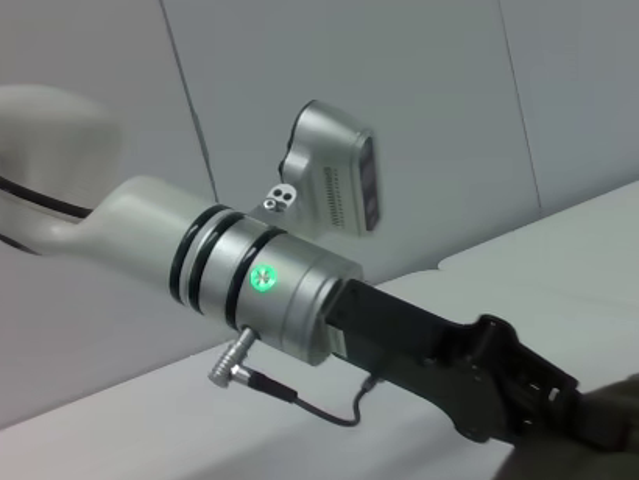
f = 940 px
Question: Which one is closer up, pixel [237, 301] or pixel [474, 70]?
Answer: pixel [237, 301]

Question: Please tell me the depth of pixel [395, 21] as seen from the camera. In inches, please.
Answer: approximately 40.4 inches

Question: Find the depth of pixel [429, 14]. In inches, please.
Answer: approximately 41.1 inches

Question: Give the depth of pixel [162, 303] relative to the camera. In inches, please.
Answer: approximately 37.2 inches

